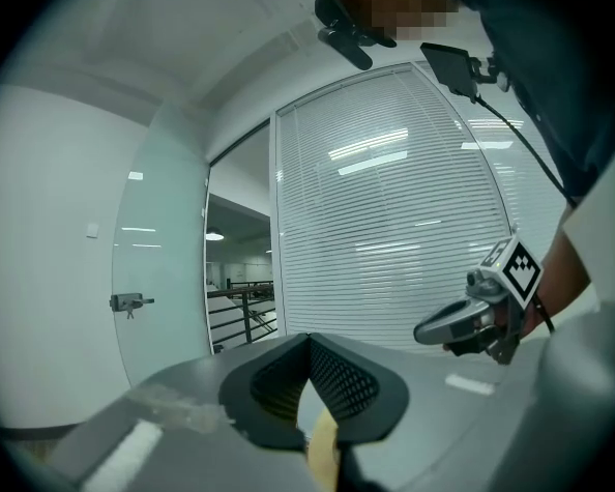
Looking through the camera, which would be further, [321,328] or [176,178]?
[176,178]

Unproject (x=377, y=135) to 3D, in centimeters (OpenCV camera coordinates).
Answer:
(36.0, -57.0, 67.5)

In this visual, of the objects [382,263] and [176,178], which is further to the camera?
[176,178]

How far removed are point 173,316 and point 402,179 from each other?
4.893 ft

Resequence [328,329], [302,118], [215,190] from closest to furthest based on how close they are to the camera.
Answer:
[328,329]
[302,118]
[215,190]

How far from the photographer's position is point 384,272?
1.999 feet

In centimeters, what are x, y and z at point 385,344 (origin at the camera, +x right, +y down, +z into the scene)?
(33.7, 41.6, 55.9)

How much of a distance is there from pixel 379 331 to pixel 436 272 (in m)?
0.34

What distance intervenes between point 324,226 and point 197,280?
45.95 inches

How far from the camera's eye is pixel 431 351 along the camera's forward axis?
1.546 ft

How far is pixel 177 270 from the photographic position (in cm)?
89.6

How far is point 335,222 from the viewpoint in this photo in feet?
2.38

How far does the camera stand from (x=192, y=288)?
3.435 feet

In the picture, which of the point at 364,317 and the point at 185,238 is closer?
the point at 364,317

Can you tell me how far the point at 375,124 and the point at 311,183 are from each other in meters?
0.48

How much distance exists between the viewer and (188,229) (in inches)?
42.88

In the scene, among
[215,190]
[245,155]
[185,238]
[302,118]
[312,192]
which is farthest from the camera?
[245,155]

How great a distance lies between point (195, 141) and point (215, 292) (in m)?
1.69

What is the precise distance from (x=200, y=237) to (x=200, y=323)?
76.7 centimetres

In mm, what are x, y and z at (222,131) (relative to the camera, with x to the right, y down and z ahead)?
(-904, -1250, 1337)

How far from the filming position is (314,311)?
0.71 meters

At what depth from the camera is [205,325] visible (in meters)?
1.15

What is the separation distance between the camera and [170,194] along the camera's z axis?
87.7cm
